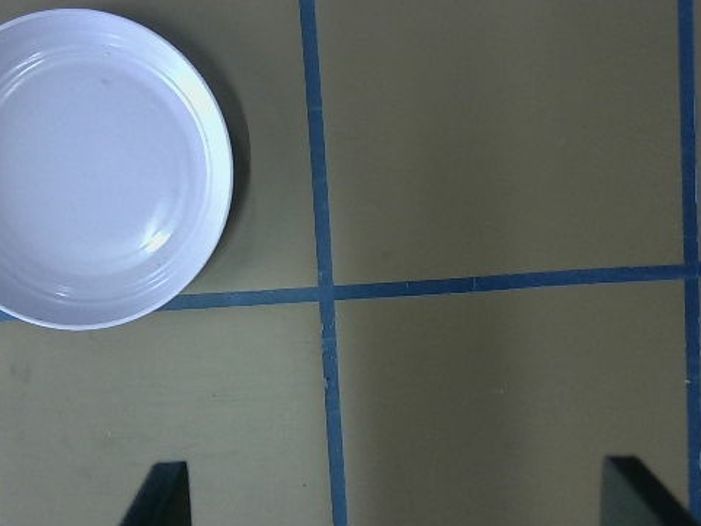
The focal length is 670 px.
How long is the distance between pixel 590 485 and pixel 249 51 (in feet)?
1.202

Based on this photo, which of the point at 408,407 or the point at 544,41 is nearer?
the point at 544,41

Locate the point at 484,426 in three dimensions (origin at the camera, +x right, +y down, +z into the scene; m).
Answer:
(0.089, 0.109, 0.458)

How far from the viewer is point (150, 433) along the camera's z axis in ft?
1.507

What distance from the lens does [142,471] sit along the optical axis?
46.3 centimetres

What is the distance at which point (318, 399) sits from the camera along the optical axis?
456mm

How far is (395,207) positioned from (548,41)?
144 millimetres

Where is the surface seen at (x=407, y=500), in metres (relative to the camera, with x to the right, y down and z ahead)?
(0.038, 0.160, 0.465)

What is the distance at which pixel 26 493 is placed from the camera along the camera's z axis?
0.465m

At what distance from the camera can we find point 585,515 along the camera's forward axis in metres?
0.466

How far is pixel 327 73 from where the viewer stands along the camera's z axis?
1.408 feet

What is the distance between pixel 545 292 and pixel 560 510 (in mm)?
150

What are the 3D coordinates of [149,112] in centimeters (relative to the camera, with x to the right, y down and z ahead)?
(-13.0, -9.7, 43.0)

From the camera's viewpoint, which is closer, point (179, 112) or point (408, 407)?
point (179, 112)

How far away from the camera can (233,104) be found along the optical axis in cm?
43.2

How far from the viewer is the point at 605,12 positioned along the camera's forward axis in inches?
16.69

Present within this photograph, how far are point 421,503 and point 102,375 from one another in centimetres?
23.1

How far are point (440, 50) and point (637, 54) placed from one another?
0.126 metres

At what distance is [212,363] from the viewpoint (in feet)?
1.486

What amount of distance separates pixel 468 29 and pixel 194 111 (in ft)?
0.599
